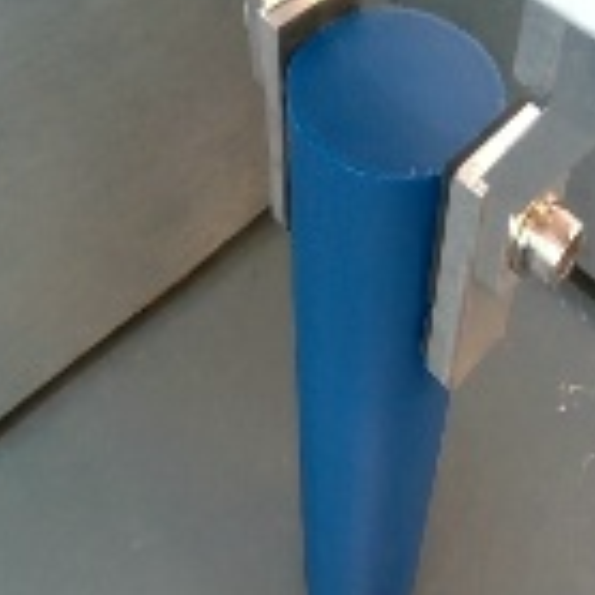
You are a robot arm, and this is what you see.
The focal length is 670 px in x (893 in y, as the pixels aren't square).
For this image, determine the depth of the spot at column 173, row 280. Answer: about 31.1 centimetres
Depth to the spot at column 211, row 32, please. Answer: about 32.4 centimetres
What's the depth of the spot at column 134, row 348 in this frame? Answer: about 30.1 centimetres
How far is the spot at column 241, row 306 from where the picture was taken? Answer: about 31.1 centimetres
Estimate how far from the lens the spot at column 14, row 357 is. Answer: about 27.8 centimetres
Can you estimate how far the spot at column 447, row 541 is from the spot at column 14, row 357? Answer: about 18.1 centimetres
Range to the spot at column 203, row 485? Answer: about 26.0 centimetres
